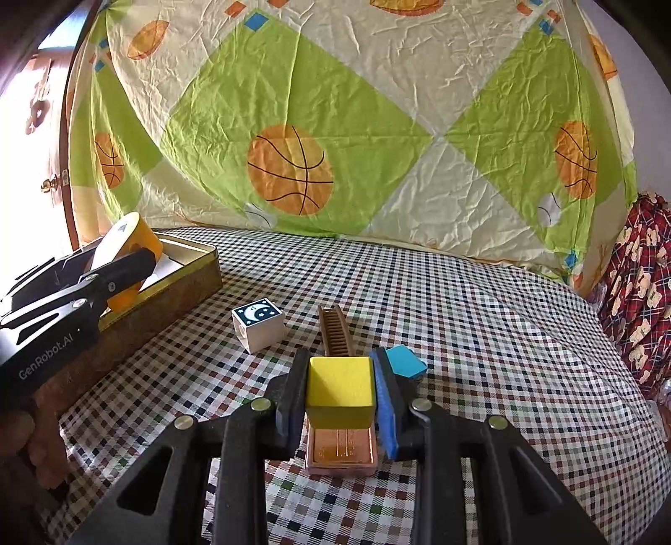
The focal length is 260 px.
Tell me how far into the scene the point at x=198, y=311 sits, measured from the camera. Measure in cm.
26.0

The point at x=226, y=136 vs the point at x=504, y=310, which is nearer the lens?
point at x=504, y=310

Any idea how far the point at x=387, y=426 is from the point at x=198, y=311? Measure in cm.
25.5

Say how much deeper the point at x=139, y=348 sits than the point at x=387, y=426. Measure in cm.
12.2

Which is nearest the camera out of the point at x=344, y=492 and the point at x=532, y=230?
point at x=344, y=492

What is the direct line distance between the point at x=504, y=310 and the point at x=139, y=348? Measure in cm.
43.6

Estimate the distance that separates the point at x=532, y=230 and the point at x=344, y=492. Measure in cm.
49.2

